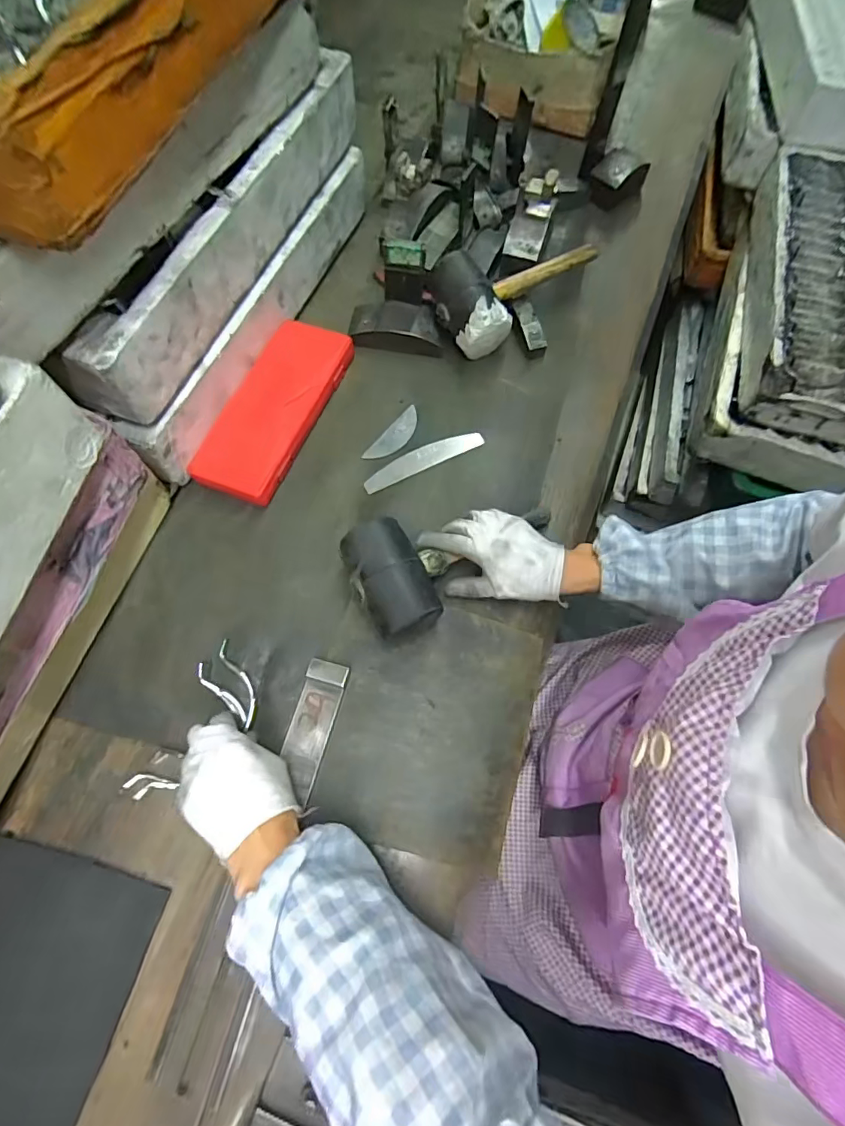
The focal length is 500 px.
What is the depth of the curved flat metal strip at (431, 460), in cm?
60.4
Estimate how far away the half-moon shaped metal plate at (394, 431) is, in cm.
62.1
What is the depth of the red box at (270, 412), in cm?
60.6
